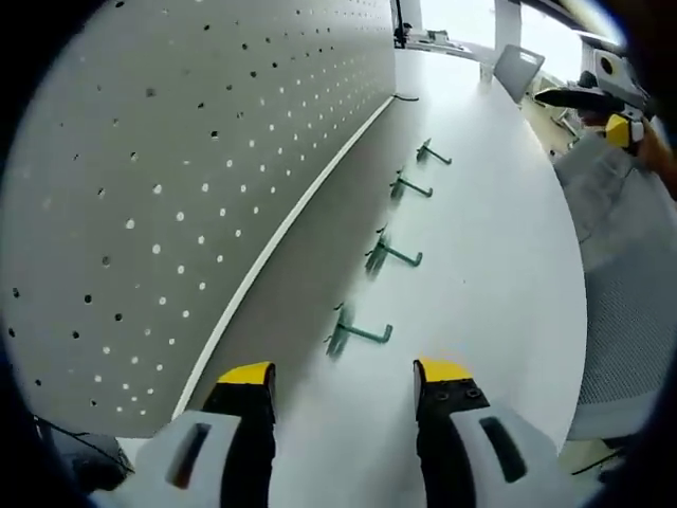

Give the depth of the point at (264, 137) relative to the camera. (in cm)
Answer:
15.5 cm
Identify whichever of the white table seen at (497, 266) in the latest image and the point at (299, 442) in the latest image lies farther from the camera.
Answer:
the white table seen at (497, 266) in the latest image
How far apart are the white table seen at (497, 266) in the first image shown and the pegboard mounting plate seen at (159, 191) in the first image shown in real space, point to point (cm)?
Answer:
26.8 cm
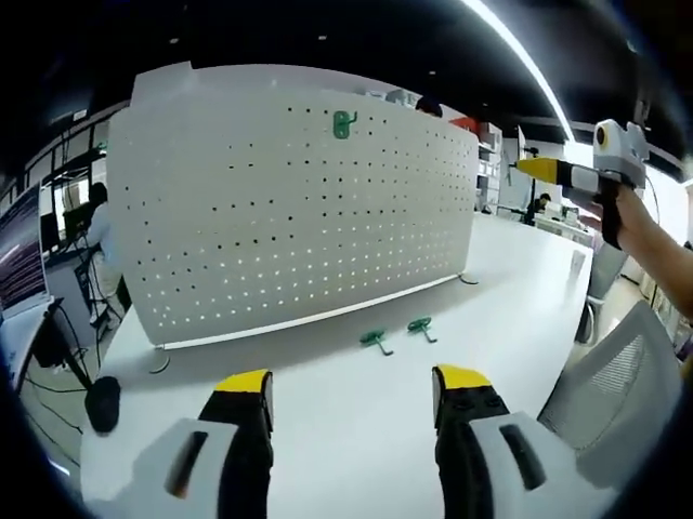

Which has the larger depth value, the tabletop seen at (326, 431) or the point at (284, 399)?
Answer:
the point at (284, 399)
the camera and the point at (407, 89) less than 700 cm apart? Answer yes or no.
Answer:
yes
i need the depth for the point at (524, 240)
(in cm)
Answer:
98.4 cm
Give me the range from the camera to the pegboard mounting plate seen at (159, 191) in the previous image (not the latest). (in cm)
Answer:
9.2 cm
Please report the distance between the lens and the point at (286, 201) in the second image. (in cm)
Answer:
29.6 cm
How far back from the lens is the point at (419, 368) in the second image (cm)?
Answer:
28.3 cm
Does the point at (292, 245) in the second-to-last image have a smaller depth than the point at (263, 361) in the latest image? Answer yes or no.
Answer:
yes
